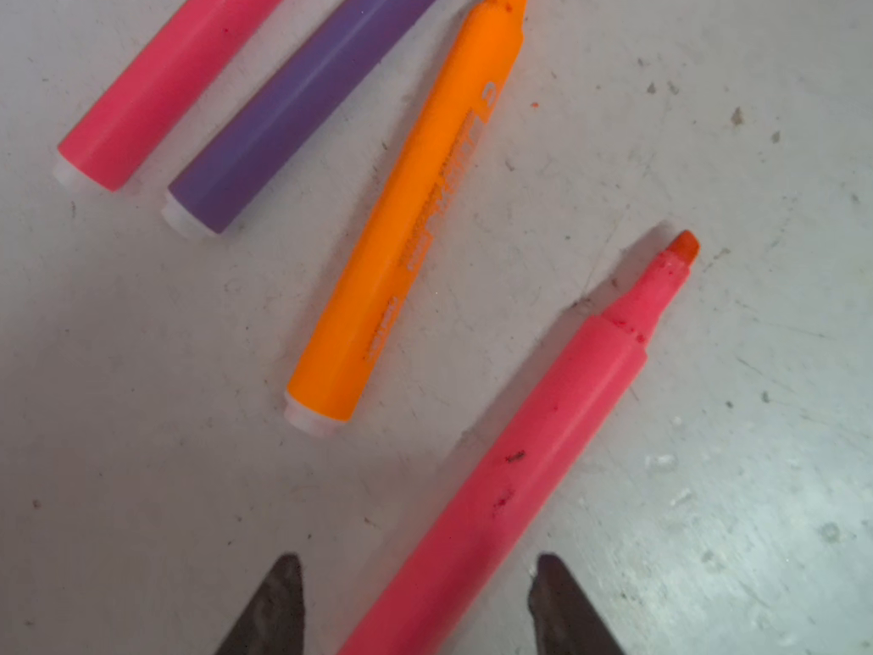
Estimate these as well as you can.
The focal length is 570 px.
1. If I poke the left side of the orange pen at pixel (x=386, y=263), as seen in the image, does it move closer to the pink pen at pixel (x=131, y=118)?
No.
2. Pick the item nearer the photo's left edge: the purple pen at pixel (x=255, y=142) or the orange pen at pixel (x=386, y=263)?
The purple pen.
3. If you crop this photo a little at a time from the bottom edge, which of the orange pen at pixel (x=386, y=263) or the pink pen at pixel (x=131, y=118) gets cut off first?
The orange pen.
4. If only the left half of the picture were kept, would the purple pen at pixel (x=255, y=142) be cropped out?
No.
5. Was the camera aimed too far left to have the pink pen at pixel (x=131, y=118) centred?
No.
